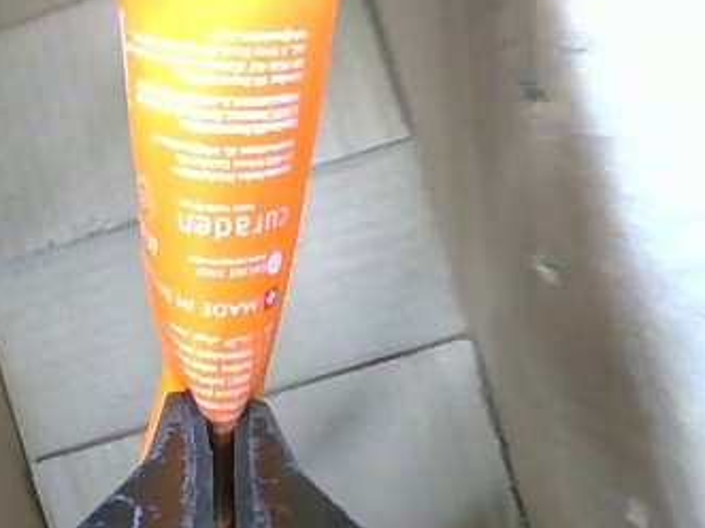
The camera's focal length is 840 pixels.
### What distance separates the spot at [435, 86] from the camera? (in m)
0.242

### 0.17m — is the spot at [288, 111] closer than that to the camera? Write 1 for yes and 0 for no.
1

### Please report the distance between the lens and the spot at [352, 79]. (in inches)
12.5

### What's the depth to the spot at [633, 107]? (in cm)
13.5

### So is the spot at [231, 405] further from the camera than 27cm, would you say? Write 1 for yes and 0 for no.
0

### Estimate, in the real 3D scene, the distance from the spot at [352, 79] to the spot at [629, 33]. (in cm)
19.0

